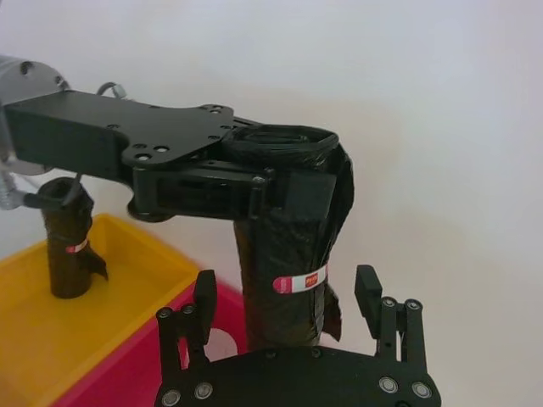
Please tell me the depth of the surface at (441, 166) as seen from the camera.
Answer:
Approx. 0.254 m
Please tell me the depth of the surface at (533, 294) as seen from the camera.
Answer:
Approx. 0.257 m
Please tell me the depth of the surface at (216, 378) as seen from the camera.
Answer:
Approx. 0.101 m
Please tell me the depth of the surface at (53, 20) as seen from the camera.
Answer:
Approx. 0.410 m
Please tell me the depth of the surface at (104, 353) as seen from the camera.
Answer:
Approx. 0.315 m
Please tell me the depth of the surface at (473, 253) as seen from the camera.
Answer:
Approx. 0.267 m
